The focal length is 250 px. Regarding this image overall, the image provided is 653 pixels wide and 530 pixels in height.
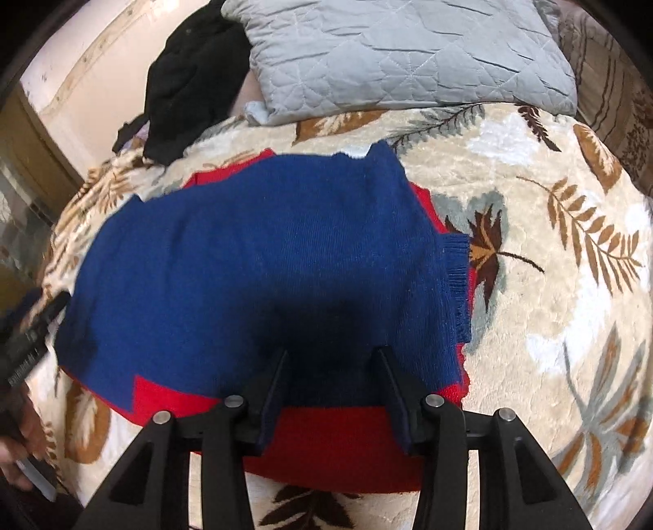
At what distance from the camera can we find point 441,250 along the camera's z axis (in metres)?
0.125

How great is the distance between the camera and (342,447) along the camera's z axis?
9.7 cm

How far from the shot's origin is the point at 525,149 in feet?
0.623

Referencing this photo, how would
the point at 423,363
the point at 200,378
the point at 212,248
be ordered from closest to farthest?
the point at 423,363, the point at 200,378, the point at 212,248

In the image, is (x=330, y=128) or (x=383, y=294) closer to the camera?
(x=383, y=294)

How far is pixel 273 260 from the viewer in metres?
0.146

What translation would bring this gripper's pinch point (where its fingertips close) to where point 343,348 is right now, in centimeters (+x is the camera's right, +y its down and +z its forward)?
(0.5, -0.7, -0.9)

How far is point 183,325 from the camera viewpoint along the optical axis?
0.457ft

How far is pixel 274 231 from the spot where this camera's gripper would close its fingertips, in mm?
88

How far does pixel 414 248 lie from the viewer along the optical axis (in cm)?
13.0

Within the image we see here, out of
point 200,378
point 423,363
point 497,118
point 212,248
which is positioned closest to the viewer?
point 423,363

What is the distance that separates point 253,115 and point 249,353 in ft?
1.133

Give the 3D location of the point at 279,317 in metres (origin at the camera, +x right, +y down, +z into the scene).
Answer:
(-0.027, 0.016, 0.132)

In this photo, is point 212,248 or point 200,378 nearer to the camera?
point 200,378

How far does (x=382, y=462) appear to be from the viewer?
0.291ft

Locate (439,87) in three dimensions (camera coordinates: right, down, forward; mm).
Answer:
(140, -259, 225)

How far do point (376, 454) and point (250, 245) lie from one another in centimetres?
14.1

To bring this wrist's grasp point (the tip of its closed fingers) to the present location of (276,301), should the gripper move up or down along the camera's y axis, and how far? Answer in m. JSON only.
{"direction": "up", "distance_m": 0.029}

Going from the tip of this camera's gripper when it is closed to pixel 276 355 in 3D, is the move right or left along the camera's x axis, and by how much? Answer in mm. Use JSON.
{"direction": "left", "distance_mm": 25}

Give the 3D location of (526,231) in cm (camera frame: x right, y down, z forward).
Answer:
(15.8, -4.5, 15.4)

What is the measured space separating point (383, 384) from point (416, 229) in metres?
0.087

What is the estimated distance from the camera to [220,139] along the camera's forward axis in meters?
0.322

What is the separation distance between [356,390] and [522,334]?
0.111 meters

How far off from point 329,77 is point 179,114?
31.5 centimetres

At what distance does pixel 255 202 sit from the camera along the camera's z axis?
0.186m

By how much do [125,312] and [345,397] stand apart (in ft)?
0.605

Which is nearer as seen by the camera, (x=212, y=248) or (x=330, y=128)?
(x=212, y=248)
